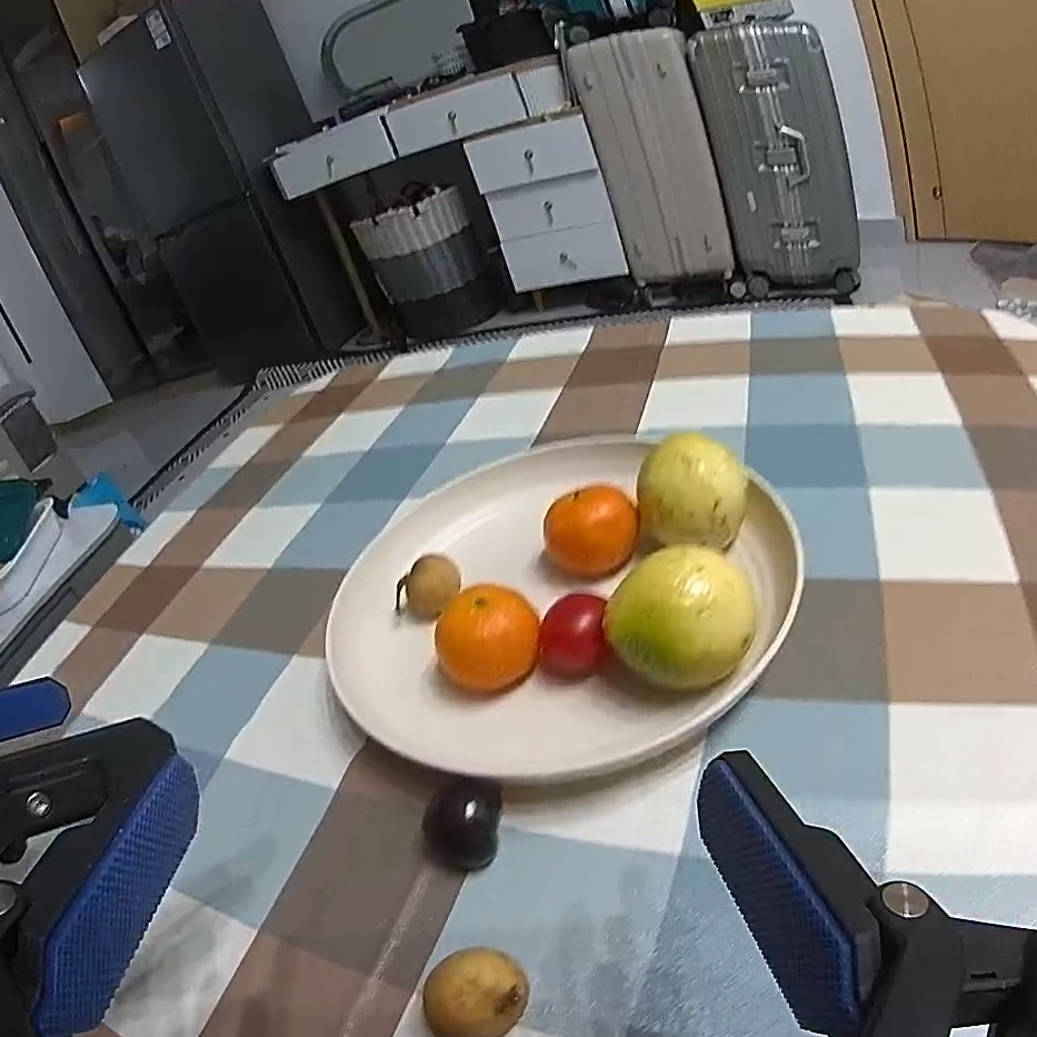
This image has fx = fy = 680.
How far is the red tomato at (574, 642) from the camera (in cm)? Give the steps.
True span ≈ 3.1 cm
Opposite edges: (574, 592), (574, 678)
Span in the image = 678 − 592 = 86 px
Distance from the camera = focal length × true span / span in the image = 680 × 3.1 / 86 = 24.5 cm
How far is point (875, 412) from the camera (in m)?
0.326
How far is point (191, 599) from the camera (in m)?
0.406
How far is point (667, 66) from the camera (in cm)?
124.0
